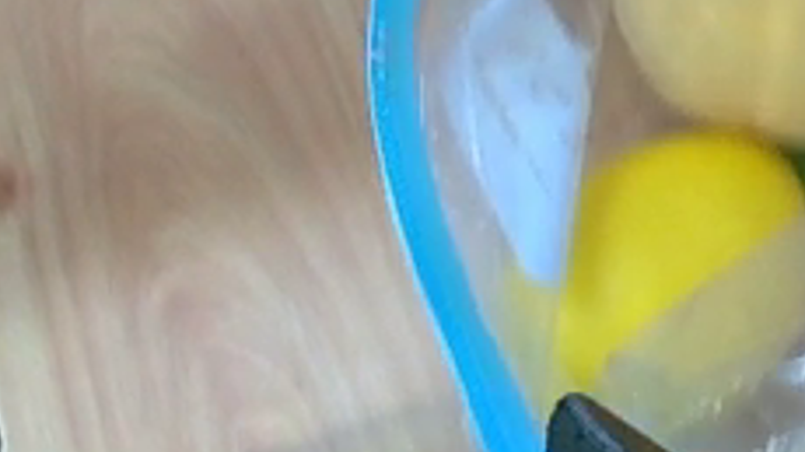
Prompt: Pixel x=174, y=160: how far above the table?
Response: 0.0 centimeters.

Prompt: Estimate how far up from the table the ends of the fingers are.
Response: 23.2 centimeters.

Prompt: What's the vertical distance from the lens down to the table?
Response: 37.4 centimeters.

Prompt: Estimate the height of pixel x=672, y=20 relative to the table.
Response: 7.2 centimeters.

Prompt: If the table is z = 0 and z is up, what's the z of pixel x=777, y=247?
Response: 5.9 centimeters.

